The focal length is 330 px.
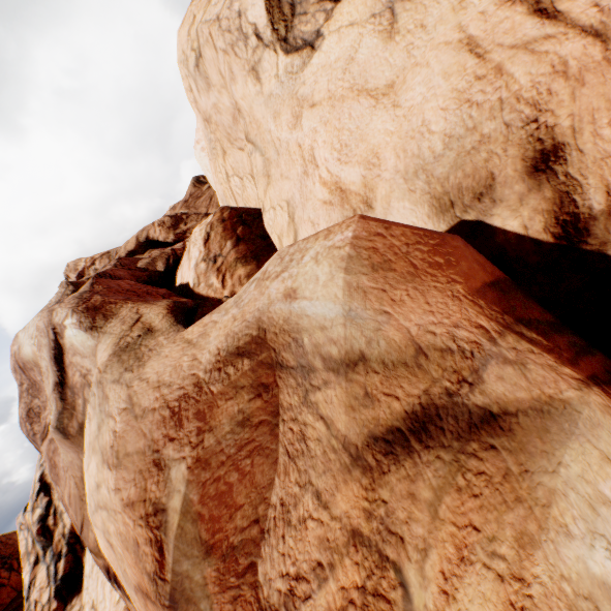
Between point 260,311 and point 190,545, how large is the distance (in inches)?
112

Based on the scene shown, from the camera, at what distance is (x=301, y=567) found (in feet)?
11.9

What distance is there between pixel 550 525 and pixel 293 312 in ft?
9.97

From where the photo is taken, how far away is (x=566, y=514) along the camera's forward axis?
282 cm

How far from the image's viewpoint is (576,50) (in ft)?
12.0

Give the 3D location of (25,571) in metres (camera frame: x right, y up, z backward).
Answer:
(-11.08, -10.49, -13.21)

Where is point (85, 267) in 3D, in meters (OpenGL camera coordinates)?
(-22.78, 3.97, -34.00)

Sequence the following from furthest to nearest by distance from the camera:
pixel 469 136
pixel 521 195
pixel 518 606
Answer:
pixel 469 136
pixel 521 195
pixel 518 606

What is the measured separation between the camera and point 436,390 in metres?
3.36

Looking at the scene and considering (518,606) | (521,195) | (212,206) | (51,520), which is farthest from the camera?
(212,206)

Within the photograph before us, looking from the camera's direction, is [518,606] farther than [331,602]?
No

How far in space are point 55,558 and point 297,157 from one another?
1687cm

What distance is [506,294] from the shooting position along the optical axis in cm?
332

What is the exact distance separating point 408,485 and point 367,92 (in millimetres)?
6089

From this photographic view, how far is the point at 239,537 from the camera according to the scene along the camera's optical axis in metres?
3.94

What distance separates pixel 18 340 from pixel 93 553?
24.3 ft

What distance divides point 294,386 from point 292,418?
1.30 ft

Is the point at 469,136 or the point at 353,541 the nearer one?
the point at 353,541

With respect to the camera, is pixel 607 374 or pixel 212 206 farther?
pixel 212 206

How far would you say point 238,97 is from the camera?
878cm

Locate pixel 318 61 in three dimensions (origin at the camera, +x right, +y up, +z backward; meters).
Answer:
(0.27, 5.06, -6.77)

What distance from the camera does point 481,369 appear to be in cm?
319

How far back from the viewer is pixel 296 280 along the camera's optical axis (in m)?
3.93
